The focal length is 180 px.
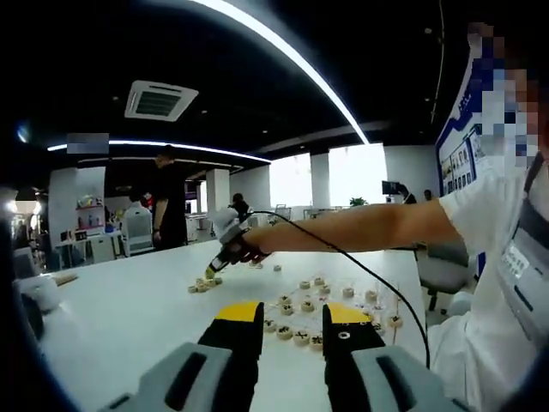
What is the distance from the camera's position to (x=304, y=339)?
236 millimetres

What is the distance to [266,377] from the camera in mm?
170

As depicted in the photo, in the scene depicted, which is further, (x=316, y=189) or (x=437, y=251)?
(x=316, y=189)

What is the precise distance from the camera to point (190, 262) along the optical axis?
0.691m

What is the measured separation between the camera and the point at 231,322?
83 millimetres

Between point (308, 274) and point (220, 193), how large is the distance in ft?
21.133

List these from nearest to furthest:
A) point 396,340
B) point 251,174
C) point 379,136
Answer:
point 396,340 → point 379,136 → point 251,174

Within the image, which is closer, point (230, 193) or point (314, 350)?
point (314, 350)

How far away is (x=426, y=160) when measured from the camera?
140.66 inches

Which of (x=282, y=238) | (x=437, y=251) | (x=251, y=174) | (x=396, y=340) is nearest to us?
(x=396, y=340)

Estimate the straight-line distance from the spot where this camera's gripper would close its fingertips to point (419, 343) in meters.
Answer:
0.253

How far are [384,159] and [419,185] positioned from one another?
121.2 centimetres

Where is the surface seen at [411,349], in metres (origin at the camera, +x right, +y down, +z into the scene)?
(0.183, 0.188, 0.171)

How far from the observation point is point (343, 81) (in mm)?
2127

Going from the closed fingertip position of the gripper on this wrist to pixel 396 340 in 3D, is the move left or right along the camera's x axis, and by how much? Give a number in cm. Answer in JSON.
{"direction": "right", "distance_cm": 17.5}

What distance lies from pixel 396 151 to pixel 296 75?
11.428ft

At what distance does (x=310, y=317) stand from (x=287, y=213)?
444.9 centimetres

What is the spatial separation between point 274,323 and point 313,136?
15.933 ft

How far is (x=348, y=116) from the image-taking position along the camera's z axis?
9.106 ft

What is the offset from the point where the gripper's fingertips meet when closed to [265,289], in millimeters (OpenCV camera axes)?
(-55, 123, 324)

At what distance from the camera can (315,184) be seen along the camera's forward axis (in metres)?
5.443

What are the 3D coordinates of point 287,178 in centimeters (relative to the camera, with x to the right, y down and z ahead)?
(0.4, -146.5, 599.4)

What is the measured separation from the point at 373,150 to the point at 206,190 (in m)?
5.886

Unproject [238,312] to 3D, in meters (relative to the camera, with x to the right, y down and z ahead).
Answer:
(-0.028, 0.051, 0.092)

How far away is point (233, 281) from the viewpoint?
503mm

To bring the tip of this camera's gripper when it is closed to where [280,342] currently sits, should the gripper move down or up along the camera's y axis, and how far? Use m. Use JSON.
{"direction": "down", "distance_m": 0.140}

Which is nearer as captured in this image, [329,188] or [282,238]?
[282,238]
